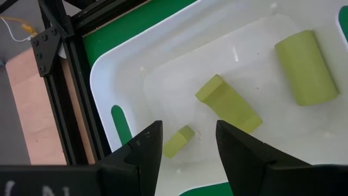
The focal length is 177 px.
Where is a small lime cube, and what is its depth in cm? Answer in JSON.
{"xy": [178, 141], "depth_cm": 18.7}
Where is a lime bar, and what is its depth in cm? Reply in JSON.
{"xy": [229, 104], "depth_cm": 17.3}
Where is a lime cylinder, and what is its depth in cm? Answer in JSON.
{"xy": [305, 68], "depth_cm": 14.6}
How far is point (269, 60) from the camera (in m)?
0.18
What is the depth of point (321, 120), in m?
0.17
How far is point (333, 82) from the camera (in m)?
0.14
